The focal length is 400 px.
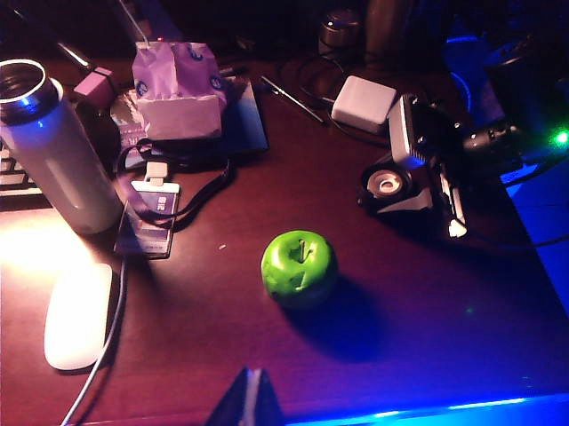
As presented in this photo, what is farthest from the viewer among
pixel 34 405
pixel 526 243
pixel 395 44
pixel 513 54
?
pixel 395 44

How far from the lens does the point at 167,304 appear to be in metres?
0.44

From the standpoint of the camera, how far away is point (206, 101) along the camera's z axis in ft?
1.65

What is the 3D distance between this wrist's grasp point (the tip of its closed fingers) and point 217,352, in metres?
0.34

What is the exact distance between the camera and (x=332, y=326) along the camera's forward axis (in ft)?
1.42

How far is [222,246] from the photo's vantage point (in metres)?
0.48

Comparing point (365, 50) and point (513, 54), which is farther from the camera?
point (365, 50)

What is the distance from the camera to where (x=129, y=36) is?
635mm

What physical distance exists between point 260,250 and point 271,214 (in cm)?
5.4

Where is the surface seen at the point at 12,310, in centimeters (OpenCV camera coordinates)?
(-29.7, 10.2, 43.0)

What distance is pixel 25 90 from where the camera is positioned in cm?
35.0

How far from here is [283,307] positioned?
17.43 inches

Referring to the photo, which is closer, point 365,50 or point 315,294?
point 315,294

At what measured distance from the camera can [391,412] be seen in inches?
15.37

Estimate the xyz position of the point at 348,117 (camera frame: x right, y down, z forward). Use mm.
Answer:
(83, -141, 587)

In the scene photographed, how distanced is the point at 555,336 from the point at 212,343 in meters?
0.36

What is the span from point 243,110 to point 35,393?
427mm

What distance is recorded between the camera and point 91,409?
1.247 ft

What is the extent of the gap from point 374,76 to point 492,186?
0.26 metres

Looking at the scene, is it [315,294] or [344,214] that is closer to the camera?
[315,294]

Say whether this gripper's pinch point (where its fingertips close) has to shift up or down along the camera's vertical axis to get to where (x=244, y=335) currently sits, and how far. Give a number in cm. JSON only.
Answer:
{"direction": "down", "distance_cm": 9.0}

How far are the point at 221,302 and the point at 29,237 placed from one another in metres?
0.25

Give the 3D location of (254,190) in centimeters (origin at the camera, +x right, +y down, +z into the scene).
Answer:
(-4.9, -3.1, 53.2)

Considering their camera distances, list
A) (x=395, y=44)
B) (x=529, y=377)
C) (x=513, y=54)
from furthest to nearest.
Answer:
(x=395, y=44)
(x=529, y=377)
(x=513, y=54)

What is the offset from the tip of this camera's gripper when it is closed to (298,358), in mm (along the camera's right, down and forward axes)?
(16, 110, 319)

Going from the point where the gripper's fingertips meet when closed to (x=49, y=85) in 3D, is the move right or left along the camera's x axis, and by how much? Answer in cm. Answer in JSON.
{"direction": "left", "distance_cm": 19.6}
